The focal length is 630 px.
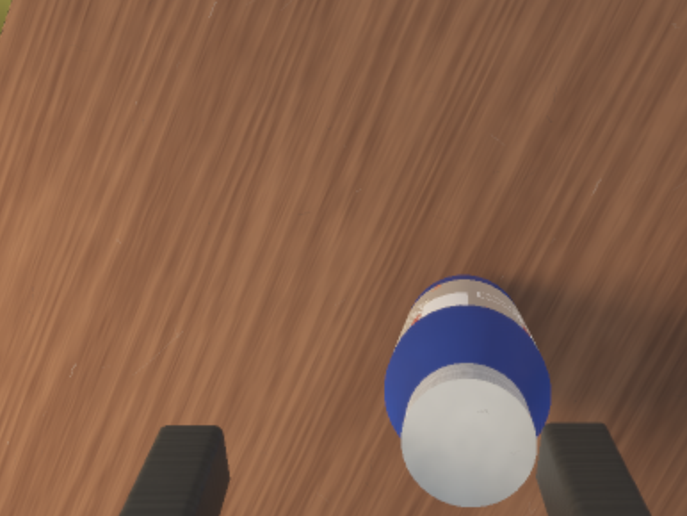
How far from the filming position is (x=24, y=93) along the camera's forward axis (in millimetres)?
277

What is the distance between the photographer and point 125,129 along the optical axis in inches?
10.64

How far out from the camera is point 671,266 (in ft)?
0.775

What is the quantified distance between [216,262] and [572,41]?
16.6cm

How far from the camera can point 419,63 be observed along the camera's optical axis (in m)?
0.246

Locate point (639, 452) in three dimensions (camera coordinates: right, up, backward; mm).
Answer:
(119, -78, -245)

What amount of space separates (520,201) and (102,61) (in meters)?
0.181

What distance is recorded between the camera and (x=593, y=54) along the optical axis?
23.4cm

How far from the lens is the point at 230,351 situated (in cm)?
27.2

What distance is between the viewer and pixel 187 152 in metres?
0.266

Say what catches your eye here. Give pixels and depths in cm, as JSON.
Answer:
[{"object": "bottle", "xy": [467, 399], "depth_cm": 13.7}]

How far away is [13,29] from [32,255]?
0.314ft

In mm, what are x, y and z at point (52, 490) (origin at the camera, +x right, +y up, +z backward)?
(-135, -108, -295)

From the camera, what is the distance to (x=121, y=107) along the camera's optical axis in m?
0.270
